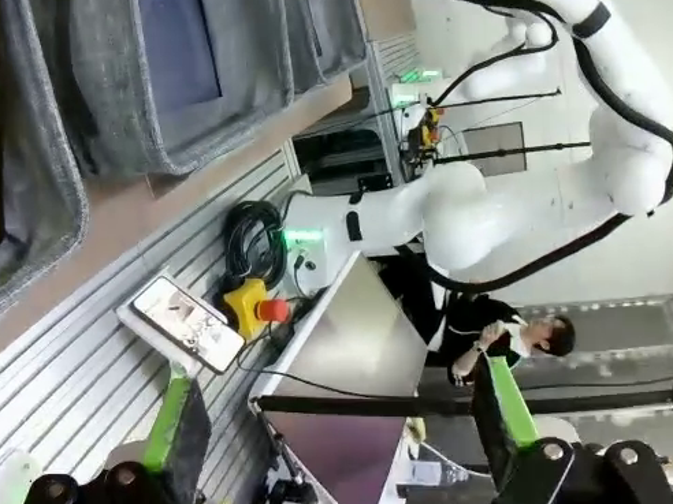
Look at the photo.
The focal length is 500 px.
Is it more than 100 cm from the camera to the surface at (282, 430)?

No

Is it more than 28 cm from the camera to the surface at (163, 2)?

Yes

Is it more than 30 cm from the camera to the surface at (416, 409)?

Yes

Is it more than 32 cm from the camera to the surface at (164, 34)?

Yes

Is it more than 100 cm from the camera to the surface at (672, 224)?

Yes

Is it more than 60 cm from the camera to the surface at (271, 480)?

Yes

